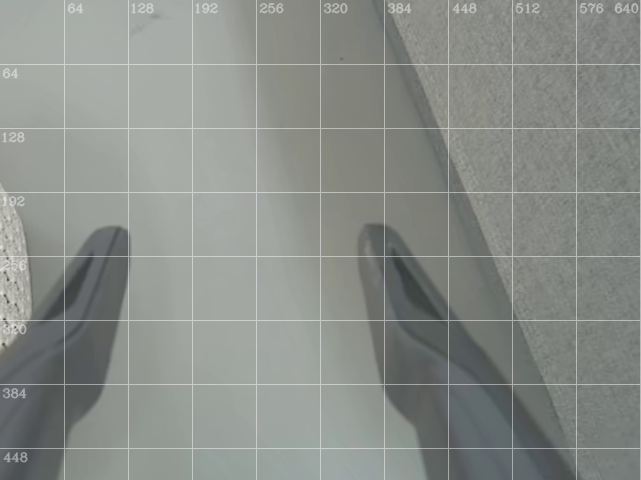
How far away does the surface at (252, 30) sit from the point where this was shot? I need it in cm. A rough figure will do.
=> approx. 45 centimetres
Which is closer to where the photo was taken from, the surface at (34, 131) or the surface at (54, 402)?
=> the surface at (54, 402)
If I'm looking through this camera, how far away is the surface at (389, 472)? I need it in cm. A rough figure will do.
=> approx. 33 centimetres
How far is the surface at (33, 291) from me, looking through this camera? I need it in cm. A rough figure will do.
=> approx. 36 centimetres
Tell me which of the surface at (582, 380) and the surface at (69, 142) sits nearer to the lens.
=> the surface at (582, 380)
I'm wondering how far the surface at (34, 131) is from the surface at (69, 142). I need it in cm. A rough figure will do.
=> approx. 3 centimetres
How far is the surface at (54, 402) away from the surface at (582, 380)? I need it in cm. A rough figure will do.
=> approx. 17 centimetres
